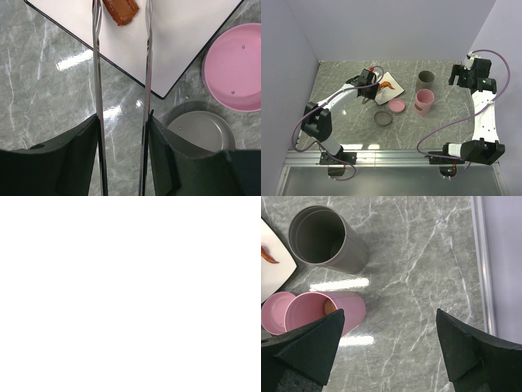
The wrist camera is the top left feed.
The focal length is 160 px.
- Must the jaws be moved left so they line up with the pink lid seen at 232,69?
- No.
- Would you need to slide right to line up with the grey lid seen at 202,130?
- Yes.
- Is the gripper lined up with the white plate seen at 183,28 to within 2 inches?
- No.
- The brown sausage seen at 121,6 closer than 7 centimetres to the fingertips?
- No.
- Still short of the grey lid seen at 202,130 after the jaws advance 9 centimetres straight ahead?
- No.
